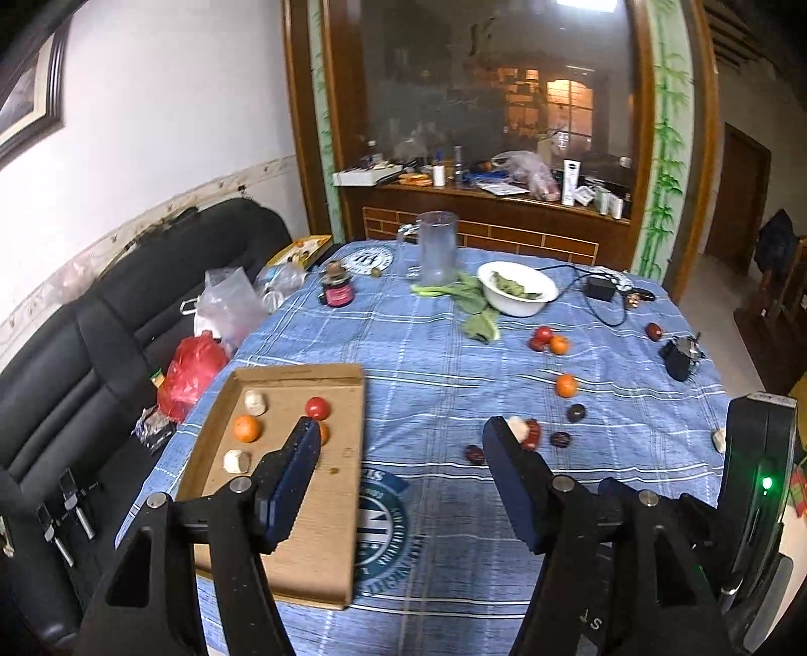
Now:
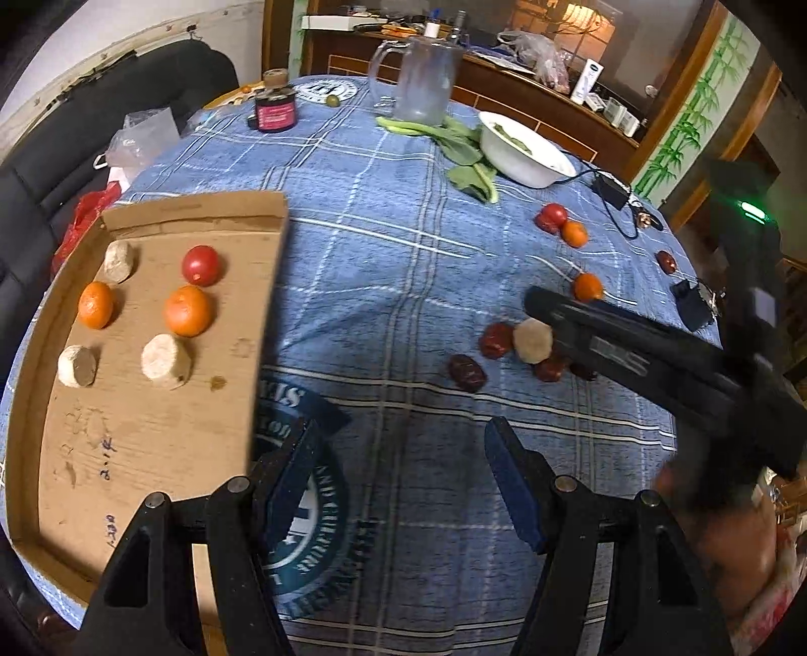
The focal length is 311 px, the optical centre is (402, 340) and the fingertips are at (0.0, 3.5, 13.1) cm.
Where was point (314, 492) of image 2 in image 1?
[390, 520]
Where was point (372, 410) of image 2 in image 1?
[421, 478]
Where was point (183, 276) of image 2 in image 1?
[307, 414]
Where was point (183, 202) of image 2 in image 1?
[297, 369]
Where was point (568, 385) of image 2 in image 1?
[548, 453]
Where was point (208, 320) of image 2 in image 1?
[325, 439]
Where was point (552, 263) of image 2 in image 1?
[535, 376]
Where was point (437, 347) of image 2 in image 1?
[457, 443]
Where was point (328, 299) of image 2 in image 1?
[393, 424]
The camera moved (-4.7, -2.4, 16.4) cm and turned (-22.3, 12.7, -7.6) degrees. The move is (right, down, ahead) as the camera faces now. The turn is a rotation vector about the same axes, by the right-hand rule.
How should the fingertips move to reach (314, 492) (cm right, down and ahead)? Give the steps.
In image 1: (390, 520)
Lens distortion: too large to triangulate
Estimated depth ≈ 15.3 cm
Right of the camera ≈ -4.8 cm
Down from the camera ≈ 8.4 cm
Offset = (right, down, depth) - fingertips = (-4.8, 8.4, 15.3) - (0.0, 3.5, 13.1) = (-4.8, 4.9, 2.2) cm
Between the fingers? no
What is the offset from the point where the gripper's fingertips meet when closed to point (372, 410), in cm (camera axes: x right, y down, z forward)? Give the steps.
In image 1: (421, 478)
Lens distortion: too large to triangulate
Estimated depth ≈ 18.3 cm
Right of the camera = (x - centre x) · depth / focal length = (372 - 402) · 18.3 / 311 = -1.8 cm
Down from the camera = (y - centre y) · depth / focal length = (410 - 340) · 18.3 / 311 = 4.1 cm
Offset = (right, down, depth) - fingertips = (-1.8, 4.1, 18.3) - (0.0, 3.5, 13.1) = (-1.8, 0.6, 5.2) cm
Between the fingers? no
